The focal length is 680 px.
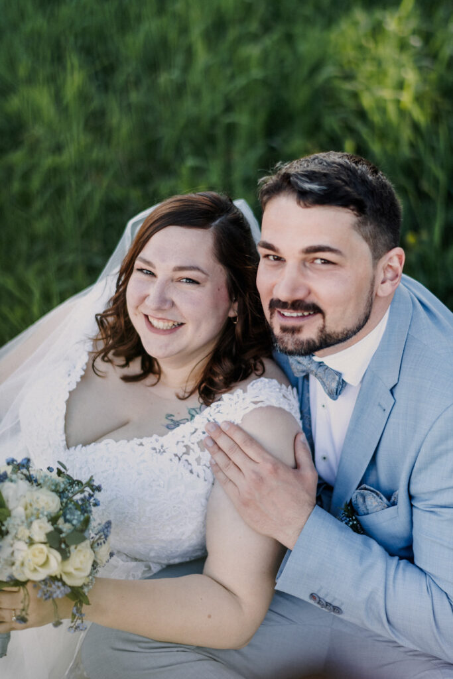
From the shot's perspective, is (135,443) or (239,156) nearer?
(135,443)

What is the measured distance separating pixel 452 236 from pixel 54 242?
265 centimetres

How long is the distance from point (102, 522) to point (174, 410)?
530 millimetres

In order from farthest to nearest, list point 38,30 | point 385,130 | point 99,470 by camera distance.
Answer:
1. point 38,30
2. point 385,130
3. point 99,470

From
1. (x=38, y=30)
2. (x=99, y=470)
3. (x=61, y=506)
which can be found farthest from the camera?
(x=38, y=30)

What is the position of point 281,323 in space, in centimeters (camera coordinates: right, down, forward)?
(18, -5, 227)

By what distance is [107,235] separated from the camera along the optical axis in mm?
4715

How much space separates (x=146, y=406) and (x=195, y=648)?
90 centimetres

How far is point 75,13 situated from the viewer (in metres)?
5.54

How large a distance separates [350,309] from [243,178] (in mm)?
2429

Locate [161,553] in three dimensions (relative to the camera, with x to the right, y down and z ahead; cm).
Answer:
(-24, 79, 251)

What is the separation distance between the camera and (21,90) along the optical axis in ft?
16.7

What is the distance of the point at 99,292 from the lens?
305cm

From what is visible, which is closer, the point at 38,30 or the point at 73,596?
the point at 73,596

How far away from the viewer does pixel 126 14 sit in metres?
5.51

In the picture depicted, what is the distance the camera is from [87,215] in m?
4.70

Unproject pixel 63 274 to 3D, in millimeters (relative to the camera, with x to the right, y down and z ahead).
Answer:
(-1096, -439, 4559)

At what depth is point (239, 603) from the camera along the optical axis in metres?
2.20

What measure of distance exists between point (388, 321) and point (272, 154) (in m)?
2.62

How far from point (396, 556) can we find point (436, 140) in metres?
2.96

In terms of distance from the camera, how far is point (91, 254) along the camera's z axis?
4609mm

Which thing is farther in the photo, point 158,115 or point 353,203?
point 158,115

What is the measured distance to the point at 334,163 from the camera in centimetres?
221
